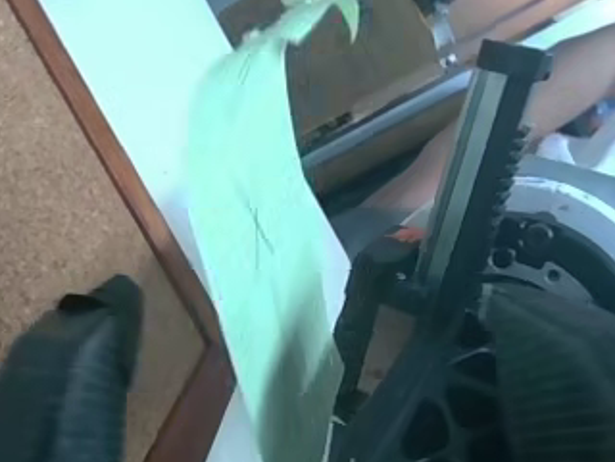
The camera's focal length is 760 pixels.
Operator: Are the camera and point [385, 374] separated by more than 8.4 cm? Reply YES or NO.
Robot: YES.
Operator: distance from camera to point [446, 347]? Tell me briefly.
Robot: The depth of point [446, 347] is 11.9 cm.
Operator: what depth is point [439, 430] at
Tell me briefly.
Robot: The depth of point [439, 430] is 10.7 cm.
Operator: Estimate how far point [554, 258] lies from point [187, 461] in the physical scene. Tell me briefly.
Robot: A straight line from point [187, 461] to point [554, 258] would be 11.2 cm long.
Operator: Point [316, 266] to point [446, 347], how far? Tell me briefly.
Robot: Straight-line distance, point [316, 266] to point [446, 347]: 2.5 cm.
